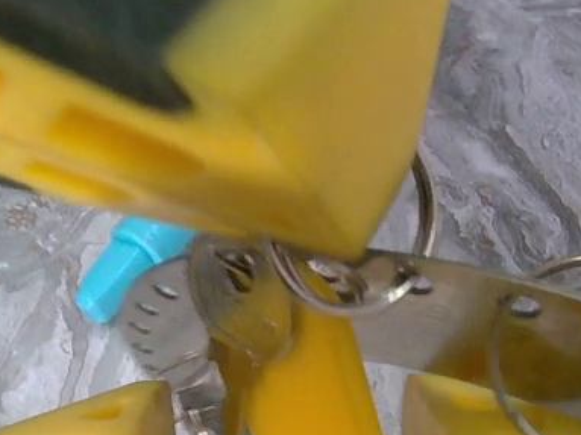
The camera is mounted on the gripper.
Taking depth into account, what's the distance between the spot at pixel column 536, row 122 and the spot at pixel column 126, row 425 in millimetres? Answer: approx. 332 millimeters
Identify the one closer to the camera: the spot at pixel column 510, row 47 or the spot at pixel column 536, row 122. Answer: the spot at pixel column 536, row 122
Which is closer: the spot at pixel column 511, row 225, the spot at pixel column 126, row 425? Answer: the spot at pixel column 126, row 425
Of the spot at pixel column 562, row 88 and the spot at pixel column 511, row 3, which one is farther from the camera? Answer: the spot at pixel column 511, row 3
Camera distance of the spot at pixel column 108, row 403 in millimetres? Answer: approx. 84 millimeters
